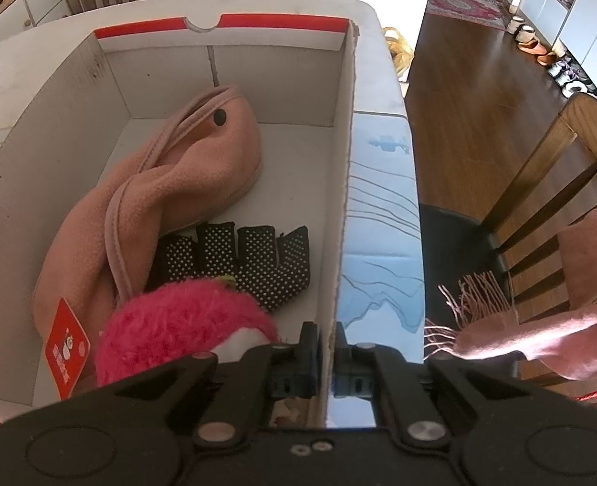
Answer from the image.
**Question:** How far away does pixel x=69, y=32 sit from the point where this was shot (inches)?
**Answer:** 17.1 in.

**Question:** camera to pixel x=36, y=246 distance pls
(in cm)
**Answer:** 20.4 cm.

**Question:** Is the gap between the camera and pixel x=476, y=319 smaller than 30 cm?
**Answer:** no

